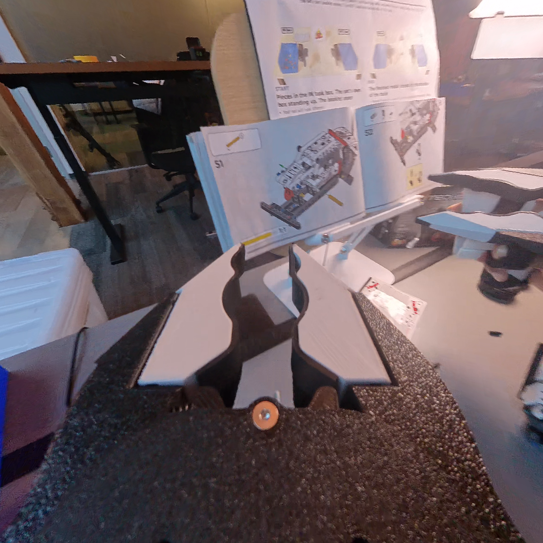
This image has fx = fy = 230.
**Question:** is the spot at (345, 309) more distant from the lens than the spot at (7, 99)
Return a boolean.
**Answer:** false

**Question:** Distance from camera: which is greater, the spot at (15, 120) or the spot at (334, 142)?
**Answer:** the spot at (15, 120)

**Question:** If I'm looking through this camera, how far away is the spot at (192, 140) (cm)? Round it.
**Answer:** 21 cm

**Question:** So how far away from us is the spot at (42, 35) in this picture (cm)? Round it.
**Answer:** 208 cm

**Question:** Looking at this photo, what's the depth of the spot at (424, 453) (cm)? Round it.
**Answer:** 5 cm

